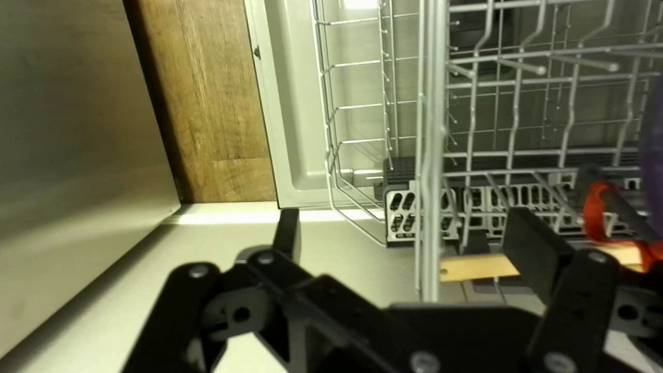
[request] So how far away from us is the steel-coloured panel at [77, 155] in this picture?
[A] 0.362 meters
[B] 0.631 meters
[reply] [B] 0.631 meters
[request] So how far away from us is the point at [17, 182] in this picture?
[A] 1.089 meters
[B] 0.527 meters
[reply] [B] 0.527 meters
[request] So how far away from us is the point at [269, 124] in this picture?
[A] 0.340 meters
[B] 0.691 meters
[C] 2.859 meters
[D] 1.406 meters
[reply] [B] 0.691 meters
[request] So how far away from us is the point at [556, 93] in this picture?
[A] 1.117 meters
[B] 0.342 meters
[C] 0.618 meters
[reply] [C] 0.618 meters
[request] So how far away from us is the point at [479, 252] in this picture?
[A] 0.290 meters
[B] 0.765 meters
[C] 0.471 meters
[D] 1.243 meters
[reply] [C] 0.471 meters
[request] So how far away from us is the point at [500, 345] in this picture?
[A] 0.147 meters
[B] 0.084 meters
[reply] [B] 0.084 meters
